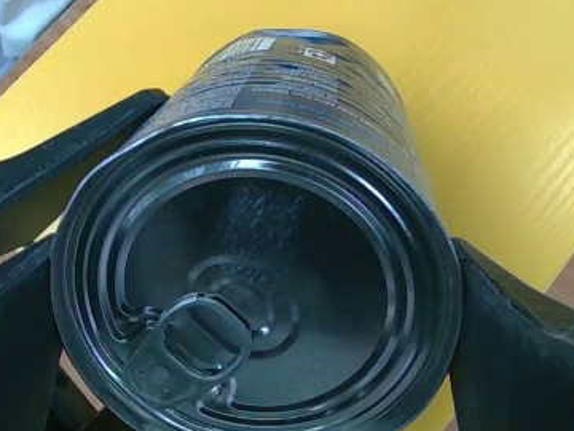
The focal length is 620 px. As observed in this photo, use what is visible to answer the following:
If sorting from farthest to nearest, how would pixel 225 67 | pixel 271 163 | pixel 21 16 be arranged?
pixel 21 16, pixel 225 67, pixel 271 163

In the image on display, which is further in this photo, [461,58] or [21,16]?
[21,16]

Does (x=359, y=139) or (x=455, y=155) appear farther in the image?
(x=455, y=155)

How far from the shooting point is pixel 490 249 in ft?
0.771

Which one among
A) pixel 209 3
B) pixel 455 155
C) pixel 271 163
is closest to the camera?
pixel 271 163

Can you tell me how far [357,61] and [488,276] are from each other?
83 millimetres

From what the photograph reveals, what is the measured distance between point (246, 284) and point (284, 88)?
4.1 cm

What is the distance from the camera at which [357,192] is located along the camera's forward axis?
0.114m

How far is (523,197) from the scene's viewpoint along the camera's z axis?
23.9cm

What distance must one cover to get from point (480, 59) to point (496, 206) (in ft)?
0.214

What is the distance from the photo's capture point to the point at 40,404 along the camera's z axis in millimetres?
127

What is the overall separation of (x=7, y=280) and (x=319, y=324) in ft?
0.197

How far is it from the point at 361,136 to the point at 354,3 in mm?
180

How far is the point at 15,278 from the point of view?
117mm

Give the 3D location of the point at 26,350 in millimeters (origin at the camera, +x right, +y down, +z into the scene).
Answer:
(-50, 25, 119)

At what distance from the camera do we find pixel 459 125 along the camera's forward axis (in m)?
0.251

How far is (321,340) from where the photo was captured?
0.123m

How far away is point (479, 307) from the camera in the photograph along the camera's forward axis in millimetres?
111

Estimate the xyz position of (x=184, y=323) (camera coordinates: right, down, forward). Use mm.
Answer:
(-20, 20, 120)

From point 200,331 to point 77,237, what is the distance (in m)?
0.030

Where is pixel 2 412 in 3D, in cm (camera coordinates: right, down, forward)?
(-5.0, 3.4, 11.0)

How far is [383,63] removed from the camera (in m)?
0.265

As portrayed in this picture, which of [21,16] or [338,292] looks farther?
[21,16]
